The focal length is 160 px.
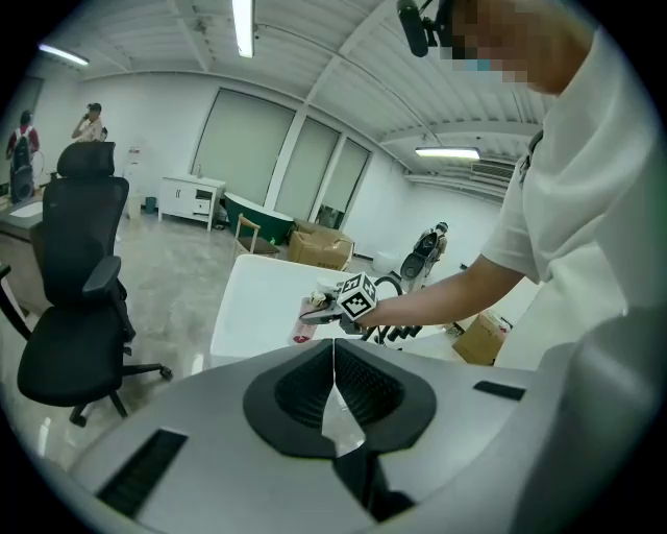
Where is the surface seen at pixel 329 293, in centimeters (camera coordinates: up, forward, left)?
(-7.3, 39.8, 1.1)

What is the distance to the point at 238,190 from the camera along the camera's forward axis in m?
2.791

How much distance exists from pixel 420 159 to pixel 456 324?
3.805m

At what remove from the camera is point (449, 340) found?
2.174m

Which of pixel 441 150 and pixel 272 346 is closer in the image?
pixel 272 346

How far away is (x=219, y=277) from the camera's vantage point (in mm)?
1549

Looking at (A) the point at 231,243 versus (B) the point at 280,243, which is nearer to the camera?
(A) the point at 231,243

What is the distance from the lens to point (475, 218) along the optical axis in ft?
8.579

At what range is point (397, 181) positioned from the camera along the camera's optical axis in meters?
3.940

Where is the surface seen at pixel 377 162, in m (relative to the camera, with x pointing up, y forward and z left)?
(2.639, 3.529, -1.115)

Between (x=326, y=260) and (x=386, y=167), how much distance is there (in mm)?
3188

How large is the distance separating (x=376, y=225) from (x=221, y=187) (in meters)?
3.843

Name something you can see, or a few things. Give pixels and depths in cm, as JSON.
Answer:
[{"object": "bottle", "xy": [303, 330], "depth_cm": 41.4}]

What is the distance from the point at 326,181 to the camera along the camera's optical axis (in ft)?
11.018

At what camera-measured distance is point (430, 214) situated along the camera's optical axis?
11.636ft

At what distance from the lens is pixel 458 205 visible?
2955 millimetres

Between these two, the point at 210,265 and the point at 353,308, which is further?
the point at 210,265

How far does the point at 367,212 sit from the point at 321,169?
1.608m
